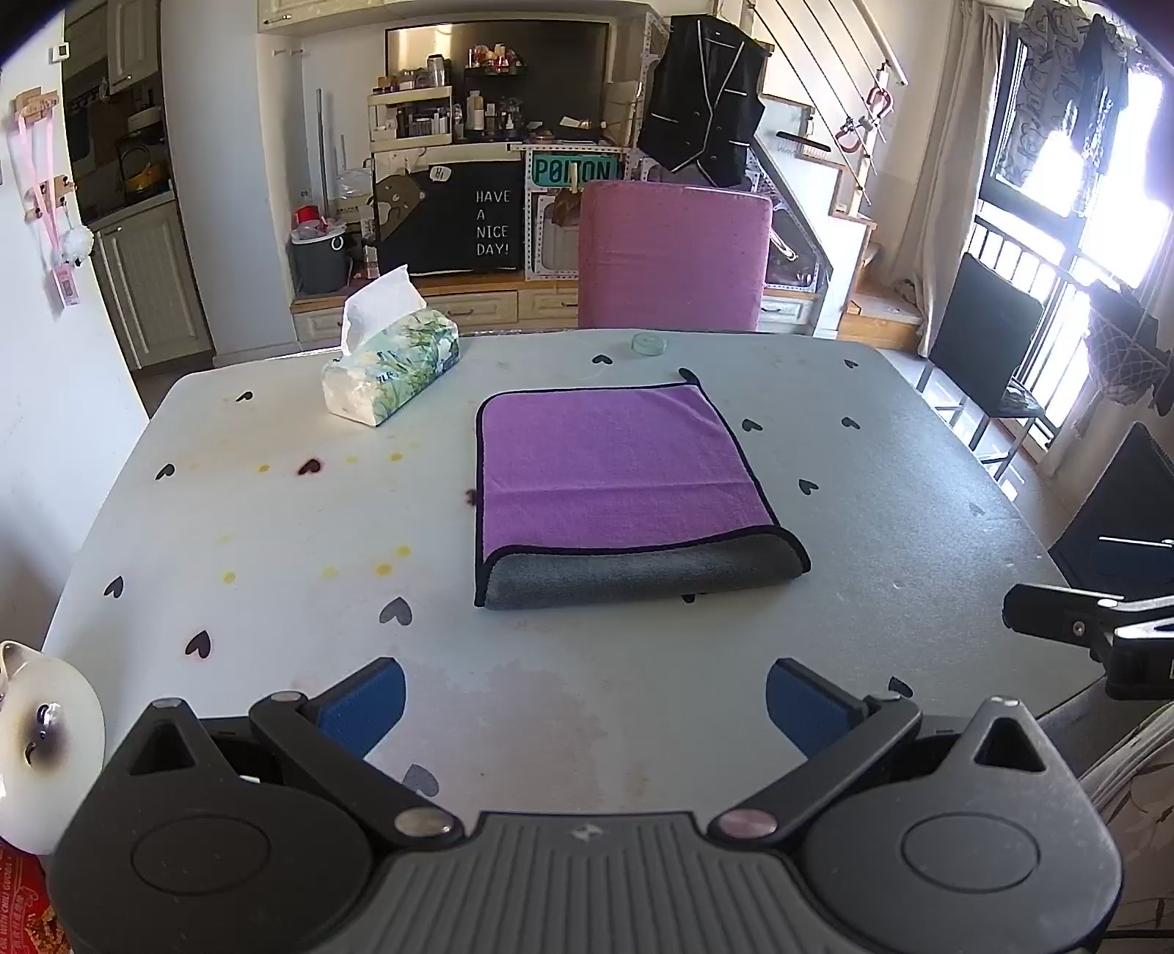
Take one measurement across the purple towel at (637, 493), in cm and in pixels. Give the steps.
Real size ≈ 29.9 cm
Endpoints: (477, 501), (759, 487)
Apparent size = √((759 − 477)² + (501 − 487)²) = 282 px
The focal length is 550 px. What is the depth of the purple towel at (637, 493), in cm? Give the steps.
Distance = focal length × real size / apparent size = 550 × 29.9 / 282 = 58.3 cm
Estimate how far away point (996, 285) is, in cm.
130.1
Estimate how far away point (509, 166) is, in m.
1.789
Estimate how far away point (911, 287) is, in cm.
259.8
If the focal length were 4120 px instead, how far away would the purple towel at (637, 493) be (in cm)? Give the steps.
Distance = focal length × real size / apparent size = 4120 × 29.9 / 282 = 436.8 cm
